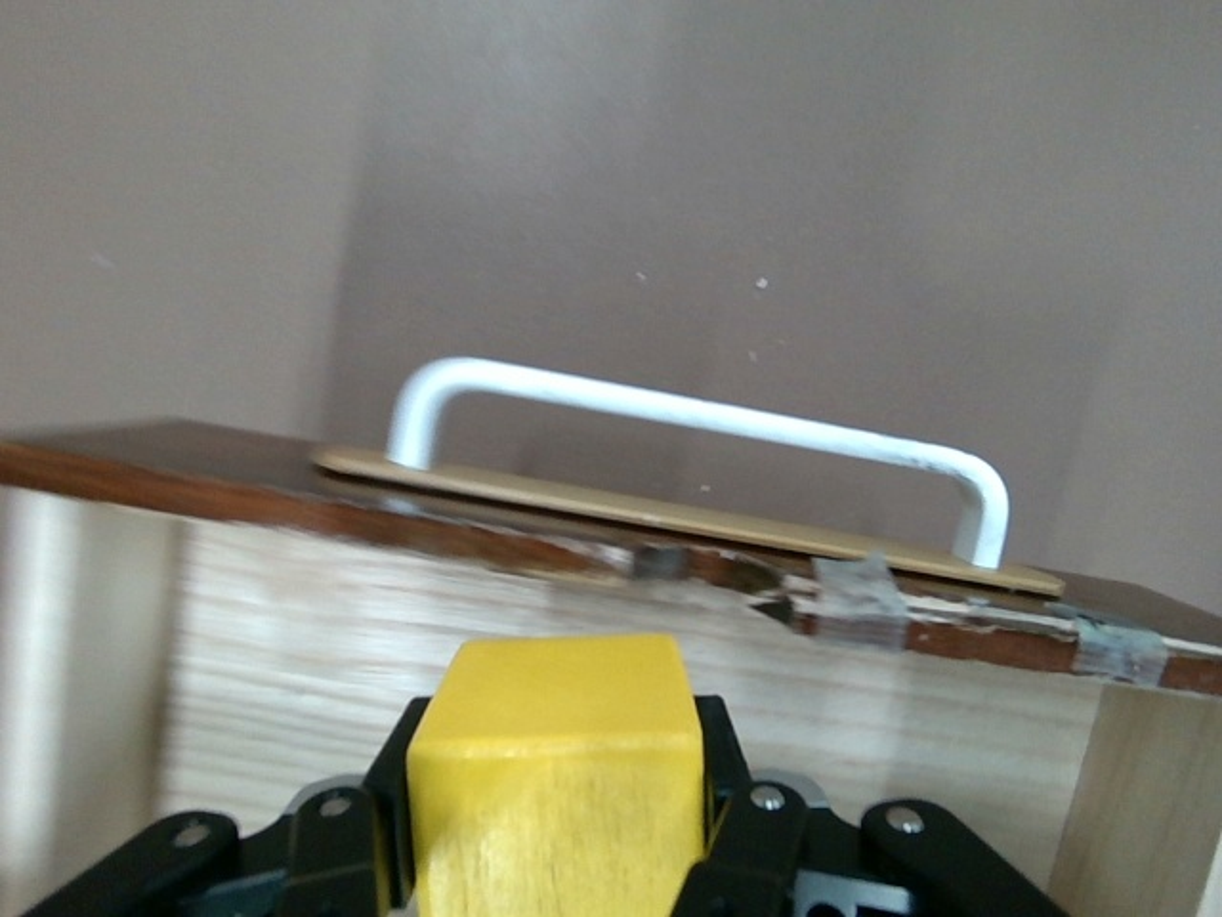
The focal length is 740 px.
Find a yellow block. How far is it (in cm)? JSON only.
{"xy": [558, 759], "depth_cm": 11.8}
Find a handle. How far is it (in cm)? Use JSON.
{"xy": [451, 377], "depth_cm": 18.5}
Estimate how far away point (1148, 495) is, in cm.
35.5
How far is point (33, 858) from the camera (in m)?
0.187
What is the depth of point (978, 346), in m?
0.339
